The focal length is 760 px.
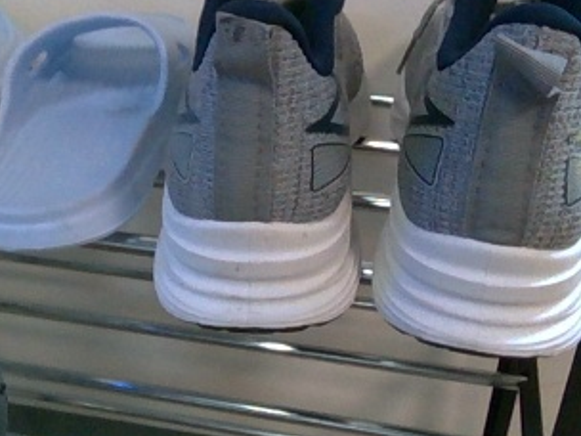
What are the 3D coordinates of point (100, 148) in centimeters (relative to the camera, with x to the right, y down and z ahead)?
(-9.2, -3.4, 36.6)

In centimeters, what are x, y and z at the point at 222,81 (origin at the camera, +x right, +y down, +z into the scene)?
(-2.3, -4.7, 26.1)

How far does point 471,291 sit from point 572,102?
71 mm

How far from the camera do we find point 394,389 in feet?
2.30

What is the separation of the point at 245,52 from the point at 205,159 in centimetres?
4.3

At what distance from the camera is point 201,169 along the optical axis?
0.912 ft

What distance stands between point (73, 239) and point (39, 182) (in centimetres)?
4.0

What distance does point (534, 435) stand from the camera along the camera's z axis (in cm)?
48.8

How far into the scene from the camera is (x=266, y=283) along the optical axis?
287 millimetres

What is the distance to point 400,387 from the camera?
698mm

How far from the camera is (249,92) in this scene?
0.851 feet

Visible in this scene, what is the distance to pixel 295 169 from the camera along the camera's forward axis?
0.27 meters

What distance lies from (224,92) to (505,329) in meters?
0.13

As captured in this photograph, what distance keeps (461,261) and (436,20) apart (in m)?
0.10

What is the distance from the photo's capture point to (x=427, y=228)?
271mm

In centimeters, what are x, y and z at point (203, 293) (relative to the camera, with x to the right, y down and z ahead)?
(-3.4, 2.9, 29.2)

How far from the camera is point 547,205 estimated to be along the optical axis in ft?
0.83

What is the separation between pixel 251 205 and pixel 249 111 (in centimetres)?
3.5
